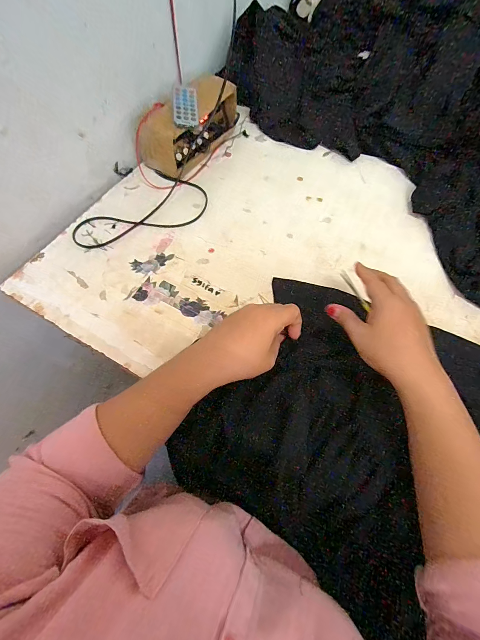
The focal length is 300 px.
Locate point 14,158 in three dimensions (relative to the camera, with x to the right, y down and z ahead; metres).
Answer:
(-0.277, -0.198, 0.372)

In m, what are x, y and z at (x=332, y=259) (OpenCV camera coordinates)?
(0.137, -0.089, 0.450)

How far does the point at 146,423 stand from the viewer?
28.9cm

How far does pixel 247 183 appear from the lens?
51.8cm

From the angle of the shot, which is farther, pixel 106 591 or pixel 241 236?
pixel 241 236

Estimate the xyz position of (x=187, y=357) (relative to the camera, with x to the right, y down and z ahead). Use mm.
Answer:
(-51, 37, 297)

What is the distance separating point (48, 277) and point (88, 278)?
0.180ft

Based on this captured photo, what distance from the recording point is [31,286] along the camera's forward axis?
1.349 feet

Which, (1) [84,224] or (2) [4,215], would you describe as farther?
(1) [84,224]

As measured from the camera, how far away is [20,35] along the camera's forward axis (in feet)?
1.031

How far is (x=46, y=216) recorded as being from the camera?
0.441 metres

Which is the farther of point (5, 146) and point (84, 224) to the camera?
point (84, 224)

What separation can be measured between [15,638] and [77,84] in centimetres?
52.5

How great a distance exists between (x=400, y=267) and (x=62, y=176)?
503mm

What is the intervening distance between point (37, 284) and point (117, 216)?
0.154 meters

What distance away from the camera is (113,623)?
173 mm

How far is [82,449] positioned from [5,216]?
0.321 meters

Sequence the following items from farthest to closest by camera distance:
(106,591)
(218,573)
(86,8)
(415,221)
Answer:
(415,221), (86,8), (218,573), (106,591)

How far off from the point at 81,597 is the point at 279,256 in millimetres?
404

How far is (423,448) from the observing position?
0.261m

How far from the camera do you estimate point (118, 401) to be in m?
0.296

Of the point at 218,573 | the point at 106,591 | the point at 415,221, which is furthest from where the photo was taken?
the point at 415,221

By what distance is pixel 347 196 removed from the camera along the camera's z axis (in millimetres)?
509
